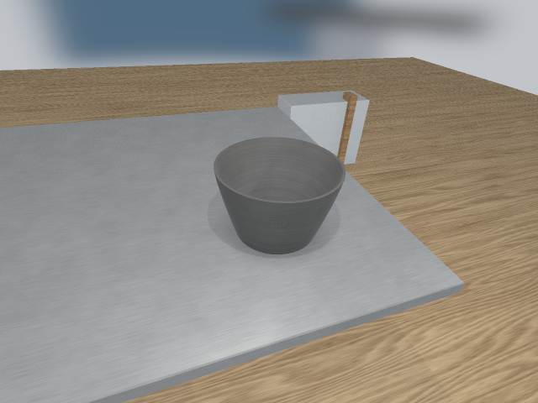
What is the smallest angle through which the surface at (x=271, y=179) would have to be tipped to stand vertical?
15°.
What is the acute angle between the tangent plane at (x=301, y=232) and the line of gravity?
15°.
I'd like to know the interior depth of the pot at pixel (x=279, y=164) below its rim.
14.2cm.
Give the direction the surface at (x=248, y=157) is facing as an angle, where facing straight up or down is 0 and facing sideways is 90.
78°.
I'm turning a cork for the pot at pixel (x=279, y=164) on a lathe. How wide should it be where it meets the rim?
22.6cm.
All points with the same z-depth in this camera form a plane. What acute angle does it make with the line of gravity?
36°.
